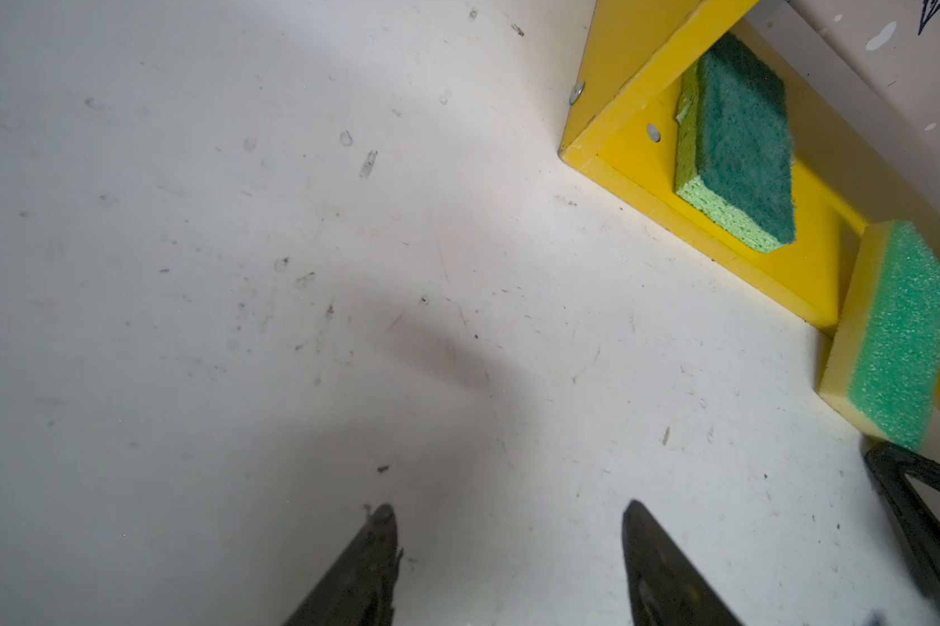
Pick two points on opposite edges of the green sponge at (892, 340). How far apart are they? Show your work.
True size ≈ 12.9 cm
Edge pixels: (866, 433), (921, 238)
Size in the image = sqrt((921 - 866)^2 + (433 - 238)^2) = 203 px
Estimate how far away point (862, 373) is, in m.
0.211
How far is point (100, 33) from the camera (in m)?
0.108
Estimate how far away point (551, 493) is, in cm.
13.5
